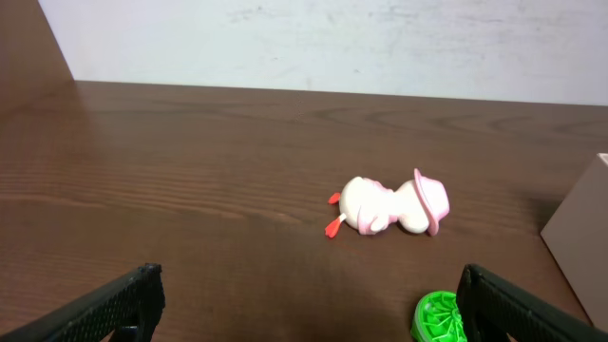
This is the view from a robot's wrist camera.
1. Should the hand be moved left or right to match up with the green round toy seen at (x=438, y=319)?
right
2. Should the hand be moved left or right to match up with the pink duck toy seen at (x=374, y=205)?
right
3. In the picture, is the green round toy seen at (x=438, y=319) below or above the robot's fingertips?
below
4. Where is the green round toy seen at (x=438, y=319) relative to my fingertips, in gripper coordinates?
right: 0.096 m, down: 0.121 m, forward: 0.080 m
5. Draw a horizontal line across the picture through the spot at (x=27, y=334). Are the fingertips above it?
yes
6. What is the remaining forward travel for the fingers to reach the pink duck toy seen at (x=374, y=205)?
roughly 0.183 m
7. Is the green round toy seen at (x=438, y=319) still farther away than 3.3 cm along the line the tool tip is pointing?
yes
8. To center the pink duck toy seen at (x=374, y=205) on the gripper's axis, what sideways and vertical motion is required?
right: 0.066 m, down: 0.089 m
